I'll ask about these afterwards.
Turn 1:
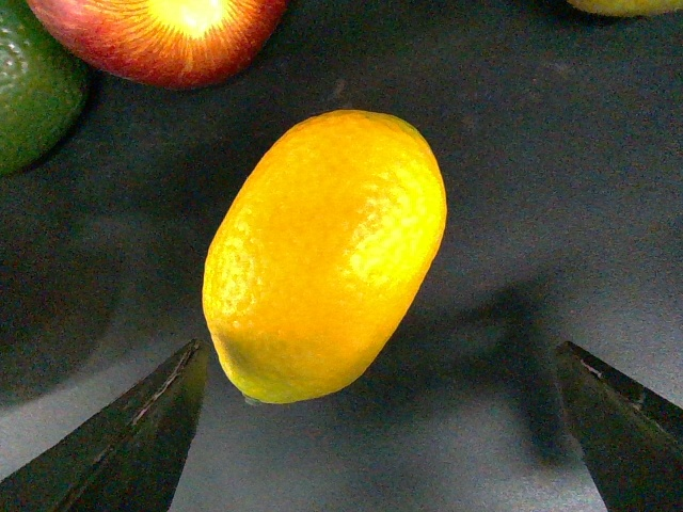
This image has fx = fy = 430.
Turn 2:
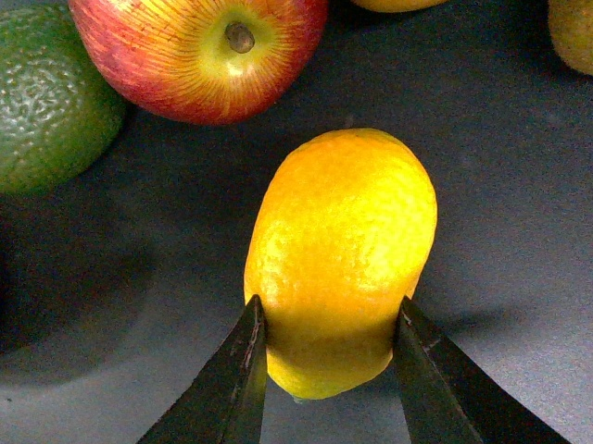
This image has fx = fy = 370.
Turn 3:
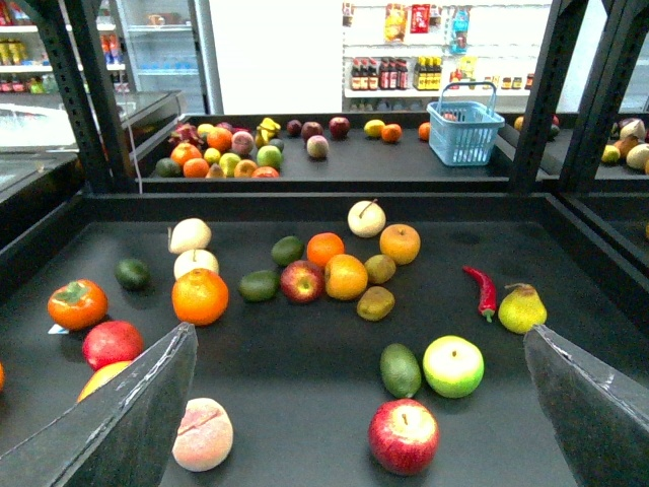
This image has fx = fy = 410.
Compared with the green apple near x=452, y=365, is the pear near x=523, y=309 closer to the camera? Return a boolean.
false
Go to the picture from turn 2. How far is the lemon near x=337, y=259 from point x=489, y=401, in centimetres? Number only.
3.9
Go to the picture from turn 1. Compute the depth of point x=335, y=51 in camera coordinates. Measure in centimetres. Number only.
14.6
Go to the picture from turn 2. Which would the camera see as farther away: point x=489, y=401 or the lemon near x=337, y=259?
lemon near x=337, y=259
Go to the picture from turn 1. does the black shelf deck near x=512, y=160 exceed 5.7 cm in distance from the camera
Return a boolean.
true
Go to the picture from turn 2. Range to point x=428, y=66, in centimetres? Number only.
13.6
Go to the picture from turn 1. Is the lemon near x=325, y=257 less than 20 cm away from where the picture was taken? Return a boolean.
true
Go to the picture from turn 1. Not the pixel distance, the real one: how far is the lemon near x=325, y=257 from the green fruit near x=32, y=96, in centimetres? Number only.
10.8
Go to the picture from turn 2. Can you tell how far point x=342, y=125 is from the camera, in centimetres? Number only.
14.1
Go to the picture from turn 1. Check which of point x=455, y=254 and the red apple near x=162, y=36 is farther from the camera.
point x=455, y=254
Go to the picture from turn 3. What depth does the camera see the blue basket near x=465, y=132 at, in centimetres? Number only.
137.2
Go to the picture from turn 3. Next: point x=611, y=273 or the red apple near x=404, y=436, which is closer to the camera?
red apple near x=404, y=436
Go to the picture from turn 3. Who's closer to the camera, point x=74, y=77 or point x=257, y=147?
point x=74, y=77
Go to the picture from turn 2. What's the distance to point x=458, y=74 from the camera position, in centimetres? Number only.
13.4
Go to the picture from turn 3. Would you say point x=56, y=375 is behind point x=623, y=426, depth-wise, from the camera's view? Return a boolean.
true
